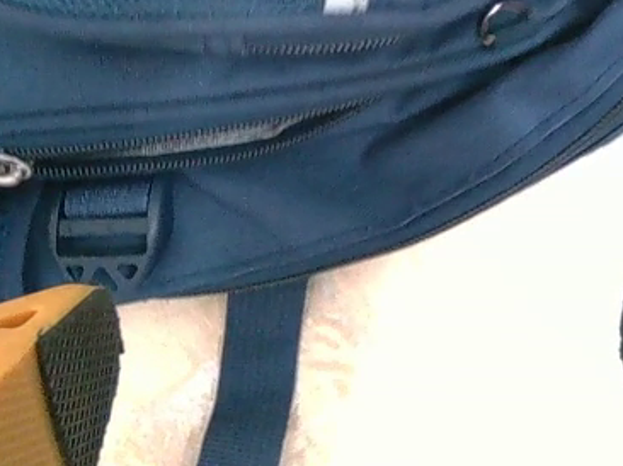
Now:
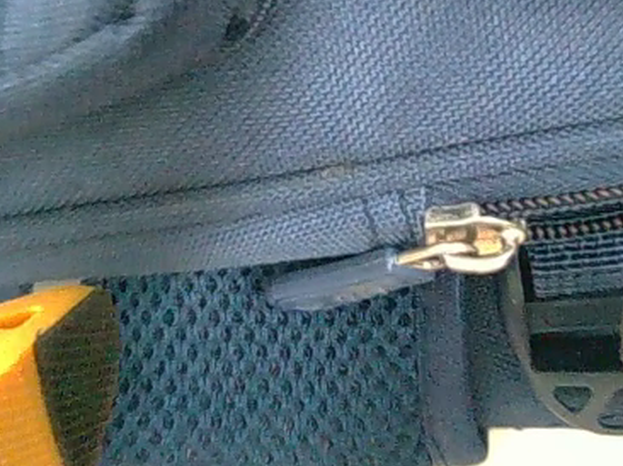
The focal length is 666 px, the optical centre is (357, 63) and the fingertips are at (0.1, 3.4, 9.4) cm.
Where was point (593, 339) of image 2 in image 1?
[91, 240]
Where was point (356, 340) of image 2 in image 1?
out of view
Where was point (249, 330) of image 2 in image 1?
out of view
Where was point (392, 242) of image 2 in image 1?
out of view
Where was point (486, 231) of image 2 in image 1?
[2, 162]
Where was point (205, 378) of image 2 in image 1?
out of view
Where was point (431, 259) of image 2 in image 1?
out of view
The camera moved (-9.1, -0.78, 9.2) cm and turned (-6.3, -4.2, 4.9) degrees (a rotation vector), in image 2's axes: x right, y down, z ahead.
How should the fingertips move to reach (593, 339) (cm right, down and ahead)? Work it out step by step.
Match in image 1: (91, 240)
Lens distortion: small
Without the rotation = (91, 240) rotated by (6.3, 4.2, -4.9) degrees = (164, 179)
Disparity in x = 164 − 593 = -429 px
Pixels from centre = 164 − 357 = -193 px
Depth = (focal length × move right − pixels from centre × move ahead) ÷ disparity = (666 × (-9.1) − (-193) × 9.2) ÷ (-429) = (-6060.6 − (-1775.6)) ÷ (-429) = -4285 ÷ (-429) = 10.0 cm
Right of the camera = (x − centre x) × depth ÷ focal length = (593 − 357) × 10.0 ÷ 666 = 3.5 cm
Down from the camera = (y − centre y) × depth ÷ focal length = (339 − 63) × 10.0 ÷ 666 = 4.1 cm
From the fingertips = (right, down, depth) − fingertips = (3.5, 4.1, 10.0) − (0.1, 3.4, 9.4) = (3.4, 0.7, 0.6) cm
Would closing now pinch that exact spot? maybe
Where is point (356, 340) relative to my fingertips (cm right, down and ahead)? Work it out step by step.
Match in image 1: out of view, so can't triangulate
Estimated depth ≈ 10.5 cm
Right of the camera = (x − centre x) × depth ÷ focal length = (356 − 357) × 10.5 ÷ 666 = 0.0 cm
Down from the camera = (y − centre y) × depth ÷ focal length = (340 − 63) × 10.5 ÷ 666 = 4.4 cm
From the fingertips = (right, down, depth) − fingertips = (0.0, 4.4, 10.5) − (0.1, 3.4, 9.4) = (-0.1, 1.0, 1.1) cm
Would closing now pinch that exact spot? maybe
